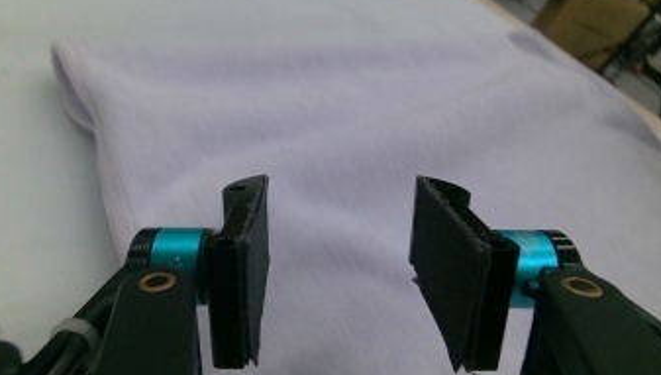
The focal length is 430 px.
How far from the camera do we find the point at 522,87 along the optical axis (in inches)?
12.24

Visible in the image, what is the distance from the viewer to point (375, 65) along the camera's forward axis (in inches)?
10.68

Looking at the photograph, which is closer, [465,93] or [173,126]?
[173,126]

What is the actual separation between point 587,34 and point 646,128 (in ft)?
8.088

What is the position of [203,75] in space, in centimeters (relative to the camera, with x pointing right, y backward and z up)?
(-6.2, -20.4, 5.4)

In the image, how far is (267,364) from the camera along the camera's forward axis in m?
0.124

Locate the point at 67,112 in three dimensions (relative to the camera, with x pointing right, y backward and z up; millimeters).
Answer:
(-104, -160, 29)

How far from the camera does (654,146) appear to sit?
343 mm

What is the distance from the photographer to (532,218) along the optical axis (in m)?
0.221

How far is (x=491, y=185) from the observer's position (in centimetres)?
22.8

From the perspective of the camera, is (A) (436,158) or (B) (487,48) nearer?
(A) (436,158)

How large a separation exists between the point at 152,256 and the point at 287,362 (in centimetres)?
6.9

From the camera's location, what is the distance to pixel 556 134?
0.970ft

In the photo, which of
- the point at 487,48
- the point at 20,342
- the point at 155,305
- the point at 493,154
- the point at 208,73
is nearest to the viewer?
the point at 155,305

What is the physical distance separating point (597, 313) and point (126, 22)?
0.775 feet

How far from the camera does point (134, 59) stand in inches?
7.48

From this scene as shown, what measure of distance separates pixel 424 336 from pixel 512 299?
0.265ft

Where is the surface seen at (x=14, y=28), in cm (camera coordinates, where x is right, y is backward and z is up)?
(-14.4, -18.4, 7.3)

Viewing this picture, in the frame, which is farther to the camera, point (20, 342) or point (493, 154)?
point (493, 154)

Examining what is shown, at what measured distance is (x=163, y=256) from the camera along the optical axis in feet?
0.242

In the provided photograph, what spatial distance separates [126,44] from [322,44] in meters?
0.117

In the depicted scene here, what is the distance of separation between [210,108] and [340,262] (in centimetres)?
8.9

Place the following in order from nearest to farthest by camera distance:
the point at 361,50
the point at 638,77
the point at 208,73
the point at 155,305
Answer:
the point at 155,305
the point at 208,73
the point at 361,50
the point at 638,77
